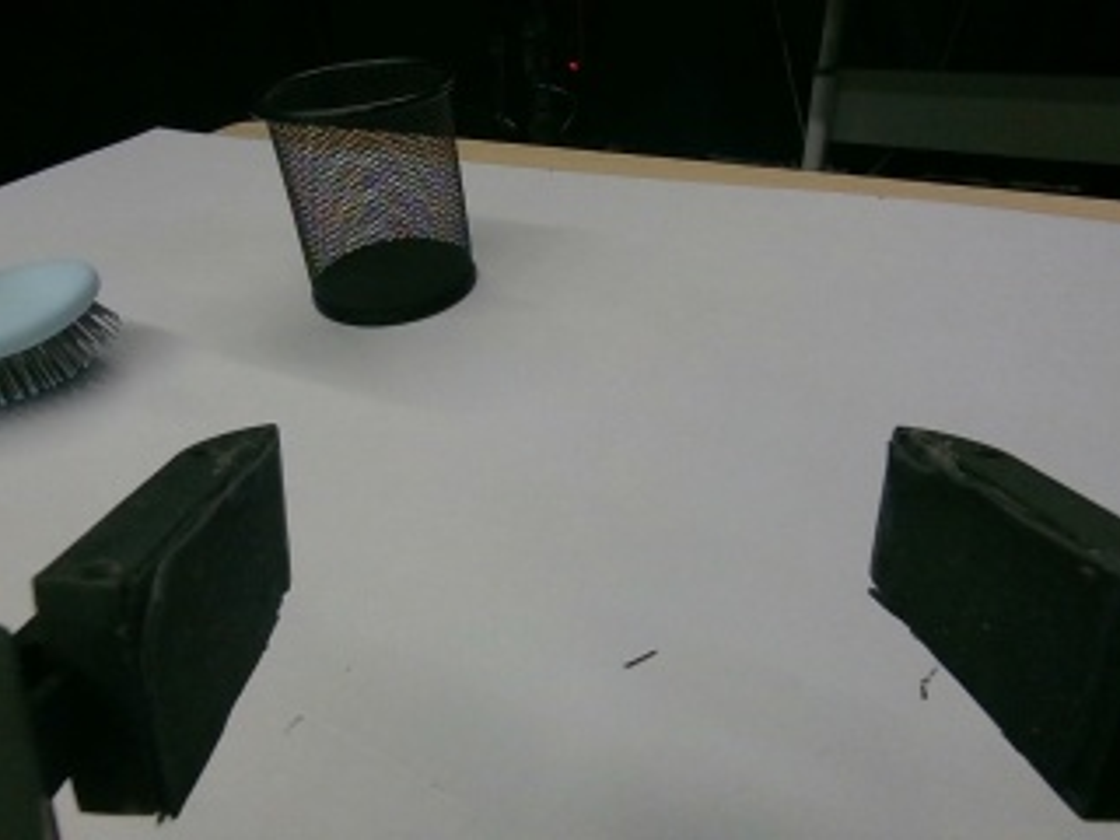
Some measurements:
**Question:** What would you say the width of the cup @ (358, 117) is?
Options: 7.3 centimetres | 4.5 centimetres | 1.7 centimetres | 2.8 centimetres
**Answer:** 7.3 centimetres

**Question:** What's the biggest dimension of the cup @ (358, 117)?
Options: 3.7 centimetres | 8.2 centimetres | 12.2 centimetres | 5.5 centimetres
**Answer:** 12.2 centimetres

